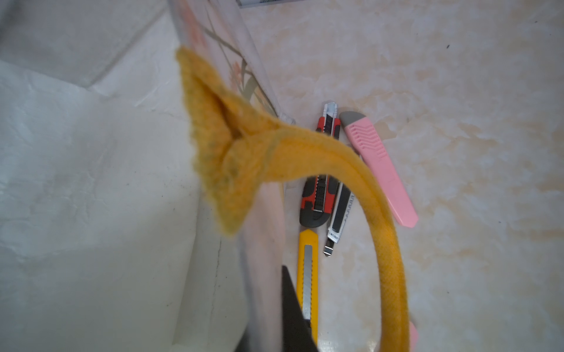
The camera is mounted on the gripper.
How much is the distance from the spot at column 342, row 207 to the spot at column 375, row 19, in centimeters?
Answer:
27.3 cm
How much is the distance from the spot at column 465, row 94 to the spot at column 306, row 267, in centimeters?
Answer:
30.8 cm
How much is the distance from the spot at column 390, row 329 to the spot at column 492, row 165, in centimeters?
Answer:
29.5 cm
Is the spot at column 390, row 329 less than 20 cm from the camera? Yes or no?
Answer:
Yes
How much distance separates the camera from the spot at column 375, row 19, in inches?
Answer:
11.9 in
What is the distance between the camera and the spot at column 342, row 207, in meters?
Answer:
0.254 m
